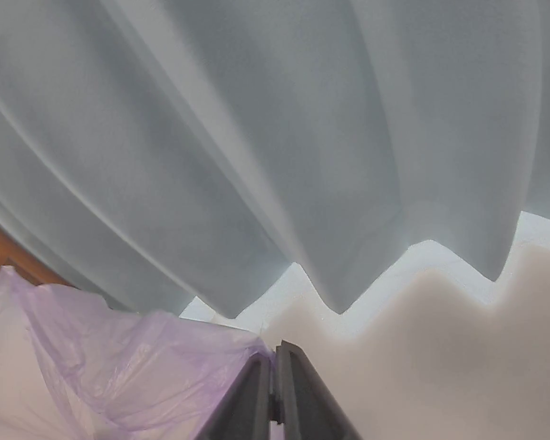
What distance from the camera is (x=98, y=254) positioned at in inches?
14.53

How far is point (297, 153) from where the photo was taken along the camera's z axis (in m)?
0.208

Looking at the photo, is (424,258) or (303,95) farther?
(424,258)

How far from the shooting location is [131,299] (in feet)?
1.420

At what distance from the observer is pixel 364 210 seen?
0.279 metres

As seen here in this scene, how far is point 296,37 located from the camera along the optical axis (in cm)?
16.8

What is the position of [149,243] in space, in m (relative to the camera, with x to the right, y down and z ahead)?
(-0.165, 0.031, 0.303)

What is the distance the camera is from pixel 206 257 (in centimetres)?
35.6

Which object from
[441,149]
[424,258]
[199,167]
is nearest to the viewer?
[441,149]

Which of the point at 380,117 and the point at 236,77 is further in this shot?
the point at 380,117

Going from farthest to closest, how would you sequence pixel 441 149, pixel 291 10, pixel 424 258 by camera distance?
pixel 424 258 → pixel 441 149 → pixel 291 10

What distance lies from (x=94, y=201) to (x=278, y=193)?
0.727 feet

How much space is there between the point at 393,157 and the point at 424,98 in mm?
82

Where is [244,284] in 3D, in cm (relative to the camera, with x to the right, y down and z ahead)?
(-5.4, 11.2, 41.9)

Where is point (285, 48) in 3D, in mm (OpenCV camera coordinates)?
(8, -133, 168)

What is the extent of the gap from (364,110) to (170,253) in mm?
297

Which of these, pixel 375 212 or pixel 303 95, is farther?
pixel 375 212

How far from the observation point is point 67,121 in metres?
0.209

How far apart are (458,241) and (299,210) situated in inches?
10.01

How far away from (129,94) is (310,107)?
20.2 cm

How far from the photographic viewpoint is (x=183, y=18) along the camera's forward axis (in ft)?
0.431

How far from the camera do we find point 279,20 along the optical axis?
0.157m

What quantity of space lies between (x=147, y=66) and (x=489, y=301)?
587mm
